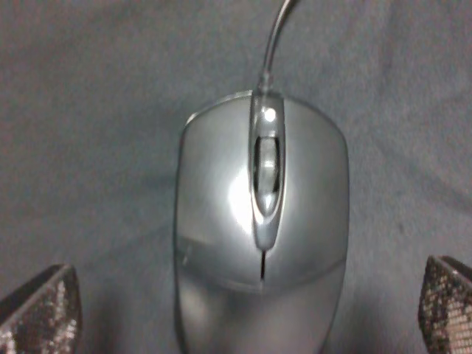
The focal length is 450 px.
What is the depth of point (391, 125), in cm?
17.0
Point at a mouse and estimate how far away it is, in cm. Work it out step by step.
Position in the image: (261, 214)
Edge pixels: (177, 177), (348, 177)
Size in the image = 348 - 177 = 171 px
Physical size ≈ 5.7 cm
Depth = focal length · physical size / size in the image = 450 · 5.7 / 171 = 15.0 cm
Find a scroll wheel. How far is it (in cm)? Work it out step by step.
Position in the image: (266, 178)
Edge pixels: (266, 138), (266, 215)
Size in the image = 215 - 138 = 77 px
Physical size ≈ 2.5 cm
Depth = focal length · physical size / size in the image = 450 · 2.5 / 77 = 14.6 cm
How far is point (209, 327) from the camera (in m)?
0.15
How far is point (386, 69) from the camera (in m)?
0.17
